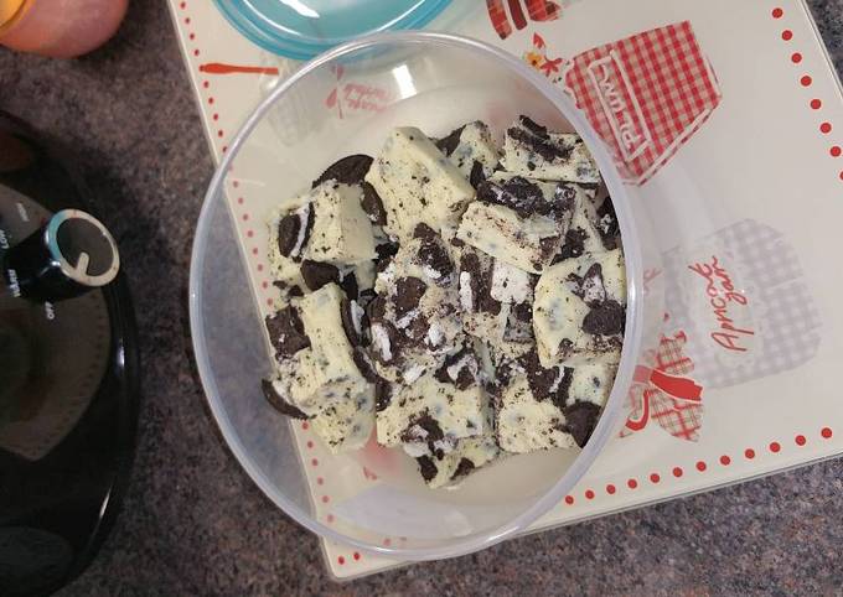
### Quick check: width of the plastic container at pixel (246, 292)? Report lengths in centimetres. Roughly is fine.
17

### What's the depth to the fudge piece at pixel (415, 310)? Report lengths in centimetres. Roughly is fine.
43

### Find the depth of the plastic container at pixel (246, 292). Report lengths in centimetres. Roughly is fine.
51

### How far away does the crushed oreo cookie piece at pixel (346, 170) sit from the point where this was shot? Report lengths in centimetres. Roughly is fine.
47

